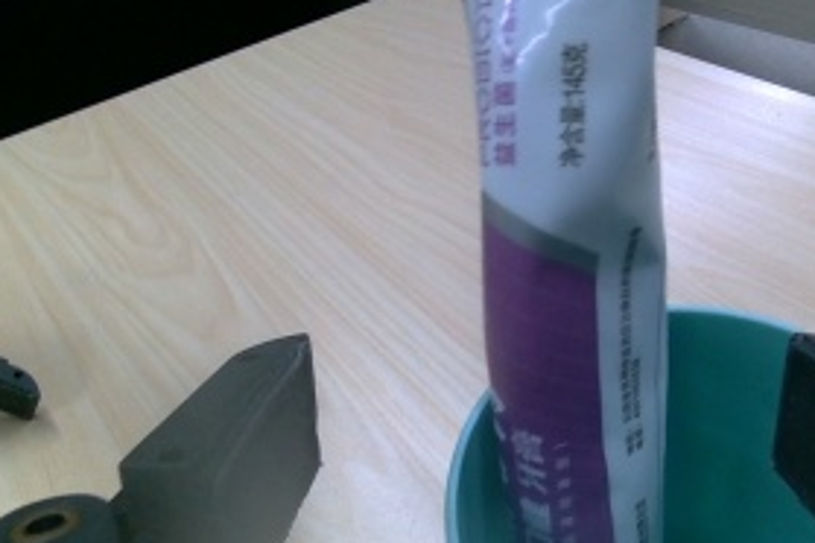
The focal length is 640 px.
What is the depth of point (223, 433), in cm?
7.0
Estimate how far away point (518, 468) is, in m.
0.112
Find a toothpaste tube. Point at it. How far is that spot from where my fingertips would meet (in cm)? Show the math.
Where the fingertips would meet: at (540, 369), depth ≈ 11.2 cm
Toothpaste tube: at (562, 36), depth ≈ 8.3 cm
Forward = object depth − fingertip depth = 8.3 − 11.2 = -2.9 cm
Right of the fingertips ≈ 0.1 cm
Down from the fingertips ≈ -4.5 cm
Straight-line distance = √(forward² + right² + down²) = √((-2.9)² + 0.1² + (-4.5)²) = 5.4 cm
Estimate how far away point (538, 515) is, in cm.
11.3
